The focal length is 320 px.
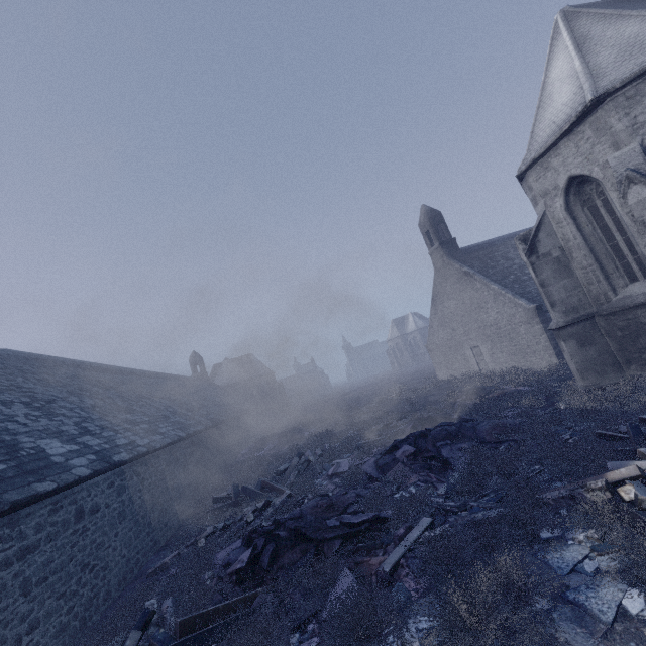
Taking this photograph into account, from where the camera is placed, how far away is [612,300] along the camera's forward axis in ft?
31.3

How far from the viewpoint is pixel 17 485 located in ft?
19.7

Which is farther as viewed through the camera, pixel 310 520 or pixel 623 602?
pixel 310 520

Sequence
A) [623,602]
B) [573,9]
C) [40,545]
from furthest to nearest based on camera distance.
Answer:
[573,9] → [40,545] → [623,602]

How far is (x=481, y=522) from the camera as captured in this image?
4980mm

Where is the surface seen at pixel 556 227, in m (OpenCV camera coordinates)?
(7.51, -3.07, 10.38)

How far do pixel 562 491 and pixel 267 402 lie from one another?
51252 mm

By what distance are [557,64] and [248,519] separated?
16601mm

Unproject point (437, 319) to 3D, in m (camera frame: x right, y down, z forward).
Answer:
(9.30, -0.29, 26.22)

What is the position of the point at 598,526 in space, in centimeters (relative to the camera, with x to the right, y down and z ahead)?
(354, 262, 416)

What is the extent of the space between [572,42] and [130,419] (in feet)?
65.8

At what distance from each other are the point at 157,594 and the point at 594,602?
689cm

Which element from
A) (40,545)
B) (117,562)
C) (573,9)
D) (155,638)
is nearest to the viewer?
(155,638)

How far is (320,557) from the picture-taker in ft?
18.0

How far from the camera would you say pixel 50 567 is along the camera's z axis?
603cm

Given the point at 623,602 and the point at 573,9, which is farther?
the point at 573,9

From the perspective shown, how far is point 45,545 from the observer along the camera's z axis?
607 centimetres

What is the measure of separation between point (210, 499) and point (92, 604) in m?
5.92

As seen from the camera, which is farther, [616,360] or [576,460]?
[616,360]

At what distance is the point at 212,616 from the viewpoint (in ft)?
15.4

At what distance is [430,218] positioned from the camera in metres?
23.6

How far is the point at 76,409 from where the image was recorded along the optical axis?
11.2 m

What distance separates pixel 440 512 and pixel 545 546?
82.8 inches
